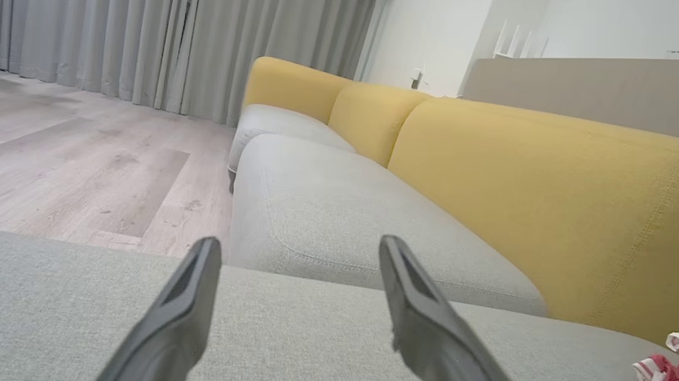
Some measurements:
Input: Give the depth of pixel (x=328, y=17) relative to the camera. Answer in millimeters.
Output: Looks like 3544 millimeters.
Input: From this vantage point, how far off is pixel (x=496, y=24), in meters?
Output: Pixel (x=496, y=24) sits about 1.892 meters away.
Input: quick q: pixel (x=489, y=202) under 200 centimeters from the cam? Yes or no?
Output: yes
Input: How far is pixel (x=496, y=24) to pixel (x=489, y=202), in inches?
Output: The distance is about 46.5 inches.
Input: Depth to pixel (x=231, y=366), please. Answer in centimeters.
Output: The camera is 26.0 centimeters from pixel (x=231, y=366).
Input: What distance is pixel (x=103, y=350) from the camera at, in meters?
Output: About 0.237 meters.
